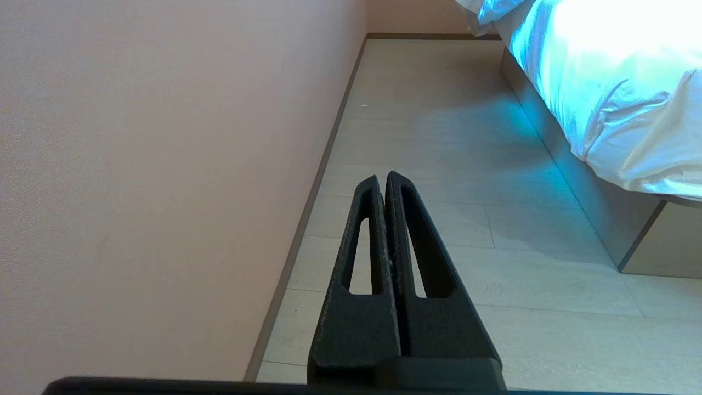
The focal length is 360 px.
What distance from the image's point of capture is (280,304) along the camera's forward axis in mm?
896

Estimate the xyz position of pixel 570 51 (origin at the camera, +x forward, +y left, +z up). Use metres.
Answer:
(0.883, -0.541, 0.374)

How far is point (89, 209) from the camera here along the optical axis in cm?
31.8

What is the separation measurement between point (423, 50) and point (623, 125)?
200.0 centimetres

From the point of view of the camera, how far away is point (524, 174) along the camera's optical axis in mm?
1282

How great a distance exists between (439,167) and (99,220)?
1.160 m

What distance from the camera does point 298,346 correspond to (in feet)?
2.642

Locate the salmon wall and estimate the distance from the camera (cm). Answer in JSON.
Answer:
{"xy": [164, 164], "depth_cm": 42.3}

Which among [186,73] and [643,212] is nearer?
[186,73]

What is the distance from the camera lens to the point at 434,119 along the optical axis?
1644 mm

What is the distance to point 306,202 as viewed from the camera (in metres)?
1.114

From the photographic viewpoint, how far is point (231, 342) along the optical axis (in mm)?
631

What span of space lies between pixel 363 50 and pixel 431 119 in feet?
3.546

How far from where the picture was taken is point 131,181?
0.368m

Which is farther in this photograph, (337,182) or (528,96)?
(528,96)

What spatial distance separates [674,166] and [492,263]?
0.443 meters

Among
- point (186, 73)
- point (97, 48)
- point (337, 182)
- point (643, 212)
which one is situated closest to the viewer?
point (97, 48)

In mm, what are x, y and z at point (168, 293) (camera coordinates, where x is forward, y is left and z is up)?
(441, 228, -113)
